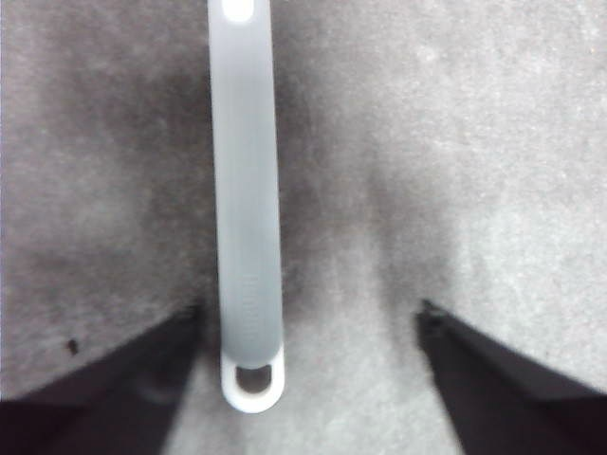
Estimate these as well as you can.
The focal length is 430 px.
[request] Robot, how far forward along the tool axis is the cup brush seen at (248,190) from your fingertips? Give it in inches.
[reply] 0.3 in.
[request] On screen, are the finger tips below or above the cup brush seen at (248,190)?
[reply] In the 2D image, the finger tips are below the cup brush seen at (248,190).
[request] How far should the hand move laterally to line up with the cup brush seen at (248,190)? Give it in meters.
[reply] That's 0.019 m left.
